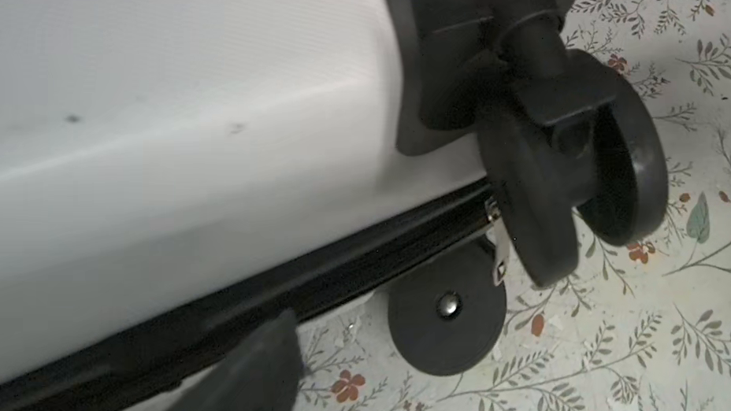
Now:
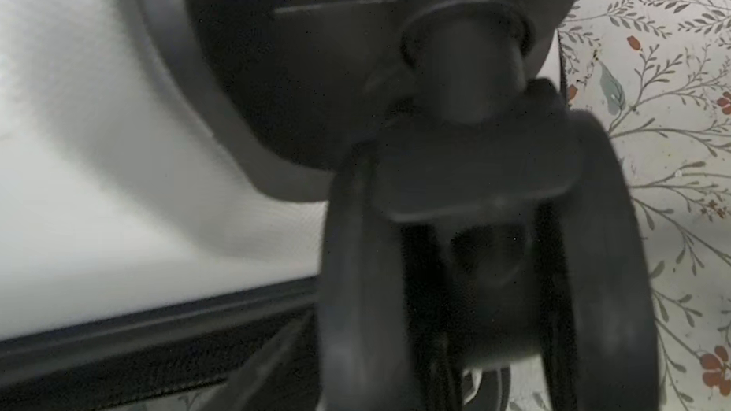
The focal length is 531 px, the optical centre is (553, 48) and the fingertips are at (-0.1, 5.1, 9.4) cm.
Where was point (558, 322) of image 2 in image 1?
[608, 173]
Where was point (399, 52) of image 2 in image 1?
[499, 46]
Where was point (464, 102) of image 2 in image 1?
[548, 66]
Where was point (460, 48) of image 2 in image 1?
[536, 38]
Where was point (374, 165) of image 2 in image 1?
[516, 102]
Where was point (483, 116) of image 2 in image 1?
[560, 71]
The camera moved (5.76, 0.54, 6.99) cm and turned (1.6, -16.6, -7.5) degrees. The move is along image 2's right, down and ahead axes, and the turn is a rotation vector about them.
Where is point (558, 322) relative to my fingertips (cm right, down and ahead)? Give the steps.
Match in image 1: (608, 173)
Lens distortion: small
Corrected for the turn = (608, 173) rotated by (-1.6, 16.6, 7.5) degrees = (754, 216)
Shift in x = 754 − 558 = 196 px
Pixels from centre = 754 − 553 = 201 px
Depth = (focal length × move right − pixels from centre × move ahead) / shift = (531 × 5.76 − 201 × 6.99) / 196 = (3058.56 − 1404.99) / 196 = 1653.57 / 196 = 8.4 cm
Right of the camera ≈ 0.1 cm
Down from the camera ≈ 4.1 cm
Offset = (right, down, depth) − fingertips = (0.1, 4.1, 8.4) − (-0.1, 5.1, 9.4) = (0.2, -1.0, -1.0) cm
Would closing now pinch that exact spot? maybe
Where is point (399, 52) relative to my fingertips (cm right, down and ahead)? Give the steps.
Match in image 1: (499, 46)
Lens distortion: small
Corrected for the turn = (499, 46) rotated by (-1.6, 16.6, 7.5) degrees = (654, 64)
Shift in x = 654 − 399 = 255 px
Pixels from centre = 654 − 553 = 101 px
Depth = (focal length × move right − pixels from centre × move ahead) / shift = (531 × 5.76 − 101 × 6.99) / 255 = (3058.56 − 705.99) / 255 = 2352.57 / 255 = 9.2 cm
Right of the camera = (x − centre x) × depth / focal length = (399 − 553) × 9.2 / 531 = -2.7 cm
Down from the camera = (y − centre y) × depth / focal length = (52 − 48) × 9.2 / 531 = 0.1 cm
Offset = (right, down, depth) − fingertips = (-2.7, 0.1, 9.2) − (-0.1, 5.1, 9.4) = (-2.6, -5.0, -0.2) cm
Would closing now pinch that exact spot? no
